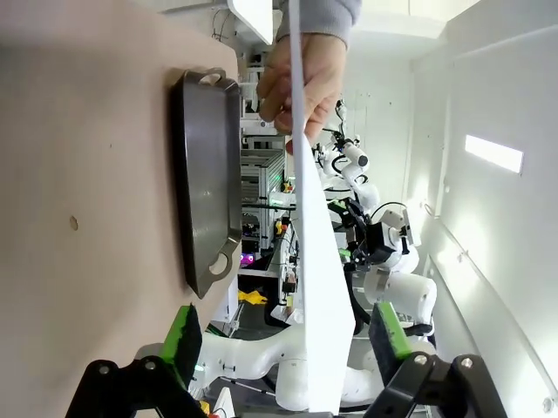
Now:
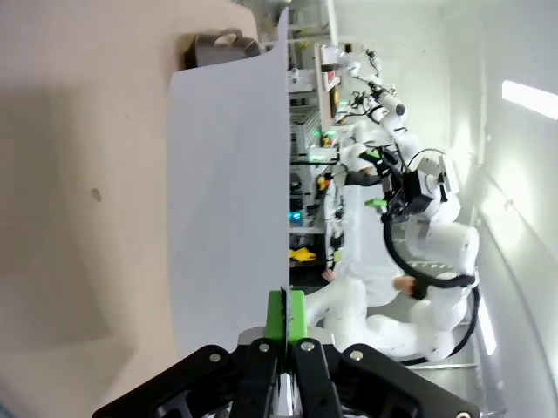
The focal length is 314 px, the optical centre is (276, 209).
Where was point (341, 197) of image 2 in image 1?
[296, 242]
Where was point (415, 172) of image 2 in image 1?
[379, 224]
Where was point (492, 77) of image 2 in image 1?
[455, 131]
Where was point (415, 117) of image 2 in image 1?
[375, 168]
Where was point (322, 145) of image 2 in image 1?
[282, 190]
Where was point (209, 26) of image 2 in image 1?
[197, 63]
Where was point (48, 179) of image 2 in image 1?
[28, 201]
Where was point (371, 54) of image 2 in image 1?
[338, 103]
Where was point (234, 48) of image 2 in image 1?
[216, 88]
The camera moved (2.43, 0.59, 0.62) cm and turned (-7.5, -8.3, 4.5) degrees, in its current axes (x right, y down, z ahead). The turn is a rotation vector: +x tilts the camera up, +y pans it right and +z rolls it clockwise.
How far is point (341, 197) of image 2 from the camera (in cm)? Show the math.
Match in image 1: (296, 242)
Lens distortion: small
With the camera's turn undone = (296, 242) rotated by (7.5, 8.3, -4.5) degrees = (343, 197)
Disparity in x = 343 - 341 = 2 px, too small to triangulate
Depth by eye ≈ 264.3 cm
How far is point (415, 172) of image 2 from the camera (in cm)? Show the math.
Match in image 1: (379, 224)
Lens distortion: too large to triangulate
Depth by eye ≈ 56.6 cm
